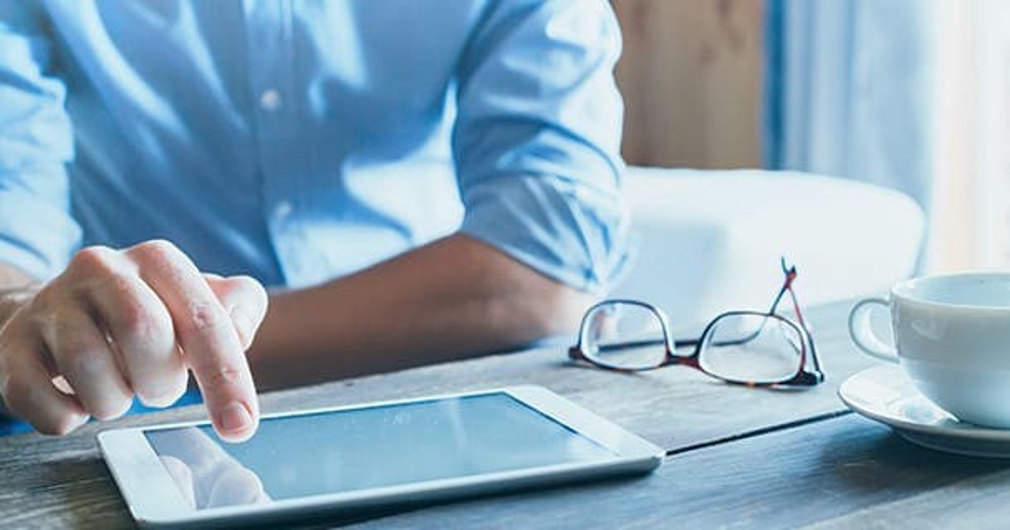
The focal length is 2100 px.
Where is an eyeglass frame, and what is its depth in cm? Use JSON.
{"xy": [694, 358], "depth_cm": 106.9}
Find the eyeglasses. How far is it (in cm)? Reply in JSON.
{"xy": [714, 348], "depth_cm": 111.2}
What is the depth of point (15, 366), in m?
0.937
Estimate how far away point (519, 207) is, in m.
1.263
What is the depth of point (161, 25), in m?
1.313
